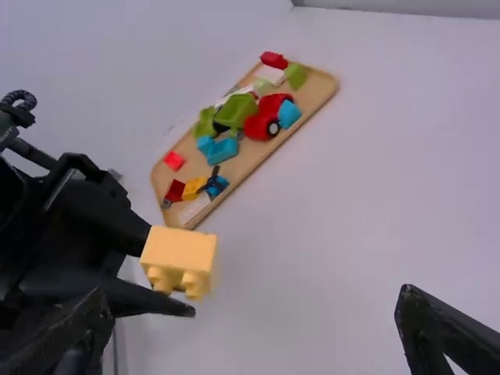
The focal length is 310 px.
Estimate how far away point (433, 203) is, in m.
0.302
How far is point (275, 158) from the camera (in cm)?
48.5
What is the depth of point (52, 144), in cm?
72.9
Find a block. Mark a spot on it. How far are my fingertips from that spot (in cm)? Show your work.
Where the fingertips would meet: at (253, 303), depth ≈ 9.5 cm
Block: at (176, 261), depth ≈ 13.7 cm
Ahead = object depth - fingertip depth = 13.7 - 9.5 = 4.2 cm
Right of the fingertips ≈ -3.4 cm
Down from the fingertips ≈ -0.3 cm
Total distance = sqrt(ahead^2 + right^2 + down^2) = sqrt(4.2^2 + (-3.4)^2 + (-0.3)^2) = 5.4 cm
